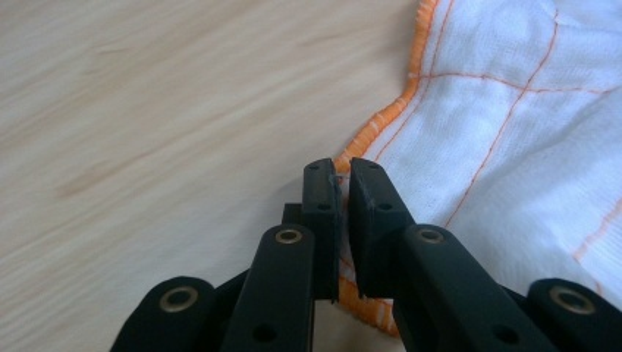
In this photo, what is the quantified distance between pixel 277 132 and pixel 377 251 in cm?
7.1

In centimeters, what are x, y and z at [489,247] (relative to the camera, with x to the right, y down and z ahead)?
(5.0, 2.0, 8.9)

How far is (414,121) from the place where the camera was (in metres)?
0.112

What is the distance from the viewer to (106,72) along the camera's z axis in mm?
151

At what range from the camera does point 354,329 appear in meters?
0.094

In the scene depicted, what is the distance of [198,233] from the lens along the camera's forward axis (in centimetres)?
11.5

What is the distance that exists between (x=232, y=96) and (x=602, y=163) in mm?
134

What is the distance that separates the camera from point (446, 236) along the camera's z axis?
69mm

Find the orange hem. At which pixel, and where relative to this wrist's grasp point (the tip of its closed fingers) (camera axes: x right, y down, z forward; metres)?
(380, 122), offset (0.015, -0.027, -0.001)

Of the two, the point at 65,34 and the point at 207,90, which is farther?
the point at 65,34

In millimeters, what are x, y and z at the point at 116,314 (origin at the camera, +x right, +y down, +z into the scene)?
(-65, 46, 106)

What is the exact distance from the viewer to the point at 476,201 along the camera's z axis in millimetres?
96

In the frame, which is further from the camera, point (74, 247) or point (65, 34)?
point (65, 34)

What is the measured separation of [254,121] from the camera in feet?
0.434

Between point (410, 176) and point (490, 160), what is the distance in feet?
0.087

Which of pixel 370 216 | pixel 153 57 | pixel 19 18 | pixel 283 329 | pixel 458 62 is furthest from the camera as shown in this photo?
pixel 19 18

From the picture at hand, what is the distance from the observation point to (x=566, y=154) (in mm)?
99
